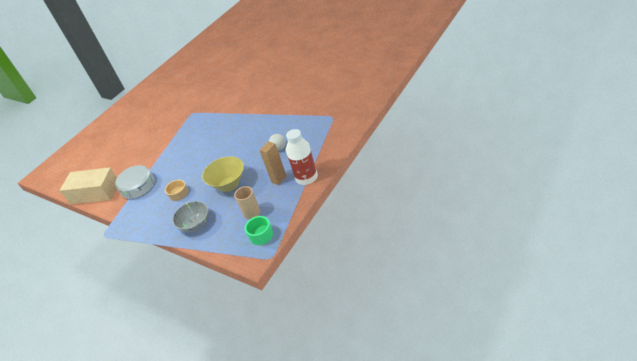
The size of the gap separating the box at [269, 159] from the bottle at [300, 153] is 2.0 cm.
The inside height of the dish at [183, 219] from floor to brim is 2.4 cm.
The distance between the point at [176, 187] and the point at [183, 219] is 11.3 cm.
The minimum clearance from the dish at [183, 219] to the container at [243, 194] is 6.9 cm.
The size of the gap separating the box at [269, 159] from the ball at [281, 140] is 6.9 cm.
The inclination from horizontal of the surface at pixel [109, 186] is 90°.
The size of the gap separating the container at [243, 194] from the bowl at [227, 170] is 4.9 cm.
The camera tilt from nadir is 47°.
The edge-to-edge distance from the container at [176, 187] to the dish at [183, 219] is 5.1 cm.
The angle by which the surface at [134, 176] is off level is 0°.
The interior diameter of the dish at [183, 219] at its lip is 7.4 cm.
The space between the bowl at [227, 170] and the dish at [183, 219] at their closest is 3.9 cm.
